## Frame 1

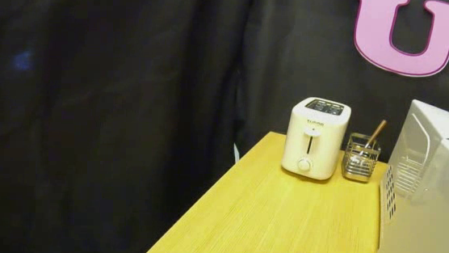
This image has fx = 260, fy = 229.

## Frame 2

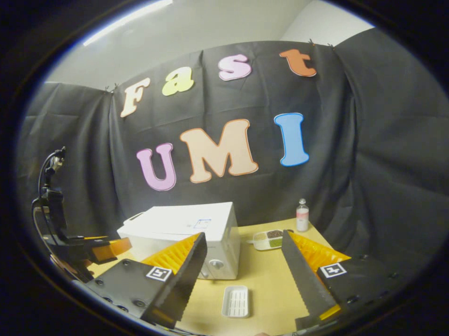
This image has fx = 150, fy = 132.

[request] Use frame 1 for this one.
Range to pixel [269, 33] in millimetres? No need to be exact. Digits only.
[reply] 734
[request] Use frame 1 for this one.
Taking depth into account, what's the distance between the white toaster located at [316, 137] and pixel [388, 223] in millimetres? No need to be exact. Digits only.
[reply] 246
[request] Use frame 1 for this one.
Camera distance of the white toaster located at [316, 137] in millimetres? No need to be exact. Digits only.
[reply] 507
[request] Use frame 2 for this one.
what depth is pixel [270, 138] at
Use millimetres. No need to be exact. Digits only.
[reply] 695
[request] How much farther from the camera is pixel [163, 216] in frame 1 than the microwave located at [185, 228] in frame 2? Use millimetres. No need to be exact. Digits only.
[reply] 158
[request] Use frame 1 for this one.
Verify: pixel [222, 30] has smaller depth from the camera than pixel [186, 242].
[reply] no
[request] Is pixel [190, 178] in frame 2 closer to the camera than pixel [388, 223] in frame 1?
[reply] no
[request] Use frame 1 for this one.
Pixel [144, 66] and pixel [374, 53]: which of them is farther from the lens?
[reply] pixel [374, 53]
